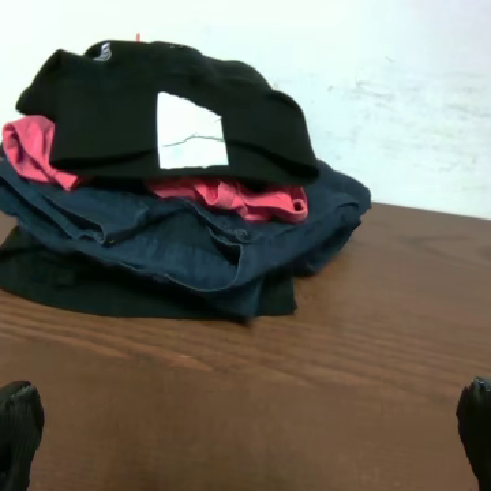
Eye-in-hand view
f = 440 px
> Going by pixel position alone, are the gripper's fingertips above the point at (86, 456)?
Yes.
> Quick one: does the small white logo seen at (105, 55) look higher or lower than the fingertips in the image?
Higher.
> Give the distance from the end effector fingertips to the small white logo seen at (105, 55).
0.355 metres.
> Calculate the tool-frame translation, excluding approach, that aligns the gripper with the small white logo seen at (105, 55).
Left 0.123 metres, then up 0.054 metres.
